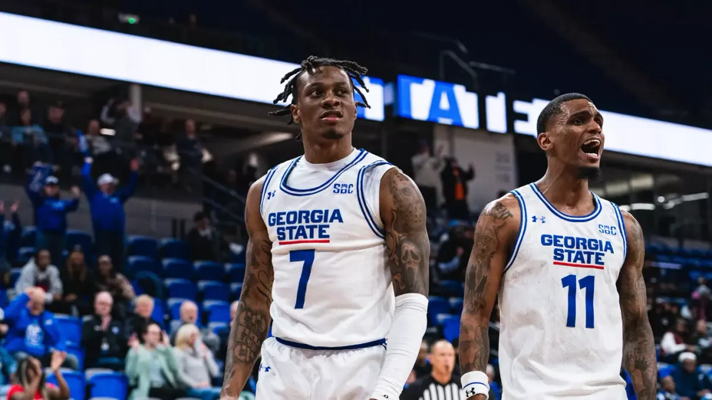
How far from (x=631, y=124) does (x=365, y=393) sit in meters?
20.1

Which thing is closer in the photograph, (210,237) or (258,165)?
(210,237)

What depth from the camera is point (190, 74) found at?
53.8ft

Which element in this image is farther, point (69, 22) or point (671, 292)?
point (671, 292)

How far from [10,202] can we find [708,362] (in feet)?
35.6

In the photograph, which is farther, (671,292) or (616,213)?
(671,292)

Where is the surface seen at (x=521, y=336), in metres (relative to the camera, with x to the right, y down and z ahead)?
(0.71, 0.59, 4.33)

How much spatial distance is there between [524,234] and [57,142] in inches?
379

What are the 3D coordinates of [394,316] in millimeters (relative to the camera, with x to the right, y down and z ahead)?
(143, 429, 3701)

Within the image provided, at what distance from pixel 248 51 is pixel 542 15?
27.9ft

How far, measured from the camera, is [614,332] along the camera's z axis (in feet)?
14.2

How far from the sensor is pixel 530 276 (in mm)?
4383

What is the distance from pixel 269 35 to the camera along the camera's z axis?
21.9 m

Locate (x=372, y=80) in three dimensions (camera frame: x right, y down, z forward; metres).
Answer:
(0.32, -2.22, 18.78)

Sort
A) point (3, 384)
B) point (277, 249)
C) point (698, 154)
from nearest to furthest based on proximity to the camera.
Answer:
point (277, 249) → point (3, 384) → point (698, 154)

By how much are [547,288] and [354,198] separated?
1.02 metres

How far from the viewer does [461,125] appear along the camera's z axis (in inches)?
780

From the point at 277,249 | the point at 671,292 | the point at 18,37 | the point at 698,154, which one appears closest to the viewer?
the point at 277,249

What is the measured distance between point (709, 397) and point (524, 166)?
11.2 metres

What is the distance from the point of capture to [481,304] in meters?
4.40

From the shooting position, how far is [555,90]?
2422cm

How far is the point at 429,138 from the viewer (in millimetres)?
21891

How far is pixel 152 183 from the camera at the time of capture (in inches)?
563
